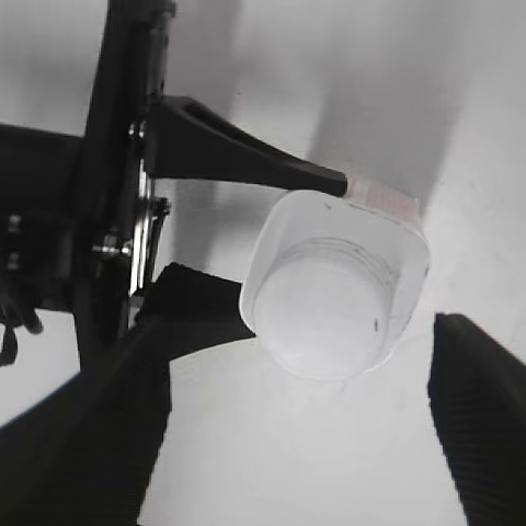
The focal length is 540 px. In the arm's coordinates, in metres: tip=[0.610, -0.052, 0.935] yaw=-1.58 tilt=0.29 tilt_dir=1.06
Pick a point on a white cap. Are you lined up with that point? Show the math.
White cap: pixel (333, 284)
Where the gripper would land: (328, 301)
Offset right in the image ≈ 0.002 m
Offset up in the image ≈ 0.005 m
Image right, in the arm's axes = (cos(yaw), sin(yaw)) = (cos(-1.58), sin(-1.58)) = (-0.009, -1.000)
Image up, in the arm's axes = (-sin(yaw), cos(yaw)) = (1.000, -0.009)
Move = offset right · image right + offset up · image up = 0.002 · (-0.009, -1.000) + 0.005 · (1.000, -0.009) = (0.005, -0.002) m
Goal = tip + move = (0.610, -0.052) + (0.005, -0.002) = (0.615, -0.054) m
Distance to move = √(0.005² + (-0.002)²) = 0.005 m
Lined up (within 0.02 m)? 0.005 < 0.02, so yes
